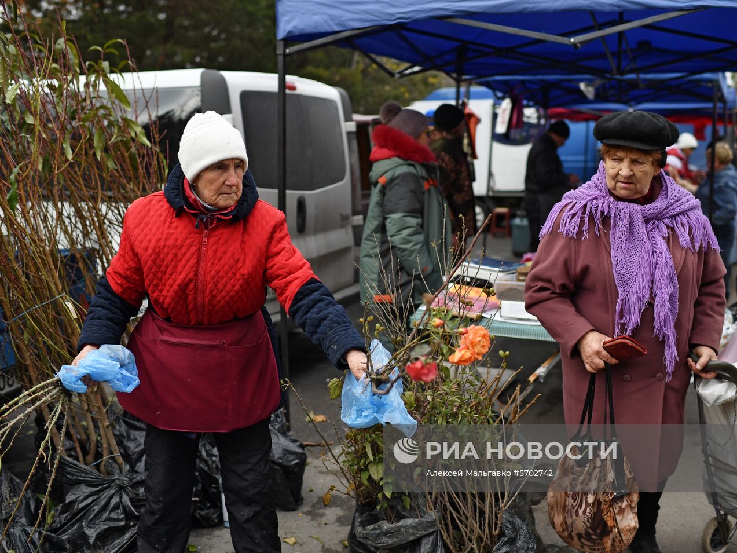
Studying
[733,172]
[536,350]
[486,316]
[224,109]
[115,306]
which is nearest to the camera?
[115,306]

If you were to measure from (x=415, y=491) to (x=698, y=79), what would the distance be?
297 inches

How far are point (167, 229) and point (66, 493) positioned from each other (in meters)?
1.38

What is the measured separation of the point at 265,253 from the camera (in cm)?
235

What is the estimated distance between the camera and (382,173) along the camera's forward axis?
4206mm

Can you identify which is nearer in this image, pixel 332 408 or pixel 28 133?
pixel 28 133

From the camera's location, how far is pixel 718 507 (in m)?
2.78

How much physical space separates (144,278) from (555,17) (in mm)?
4039

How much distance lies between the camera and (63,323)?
3.29 m

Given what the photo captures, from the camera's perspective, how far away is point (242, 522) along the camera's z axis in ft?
8.19

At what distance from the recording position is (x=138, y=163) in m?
3.51

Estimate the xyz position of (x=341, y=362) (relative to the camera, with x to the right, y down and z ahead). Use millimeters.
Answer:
(-78, 250, 2144)

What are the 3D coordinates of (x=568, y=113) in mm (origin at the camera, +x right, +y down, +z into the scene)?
(3915, -3188, 14294)

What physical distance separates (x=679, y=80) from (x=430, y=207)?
6.48 meters

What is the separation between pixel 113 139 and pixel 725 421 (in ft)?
9.15

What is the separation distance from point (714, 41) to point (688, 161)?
9.20m

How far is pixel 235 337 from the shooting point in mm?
2394

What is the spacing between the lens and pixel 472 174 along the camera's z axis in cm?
719

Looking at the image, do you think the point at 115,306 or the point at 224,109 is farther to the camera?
the point at 224,109

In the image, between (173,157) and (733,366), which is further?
(173,157)

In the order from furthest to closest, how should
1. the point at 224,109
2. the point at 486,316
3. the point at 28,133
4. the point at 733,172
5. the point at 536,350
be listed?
the point at 733,172, the point at 536,350, the point at 224,109, the point at 486,316, the point at 28,133

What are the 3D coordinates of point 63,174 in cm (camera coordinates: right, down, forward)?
(-134, -45, 325)

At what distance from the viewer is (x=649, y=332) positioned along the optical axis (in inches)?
98.9
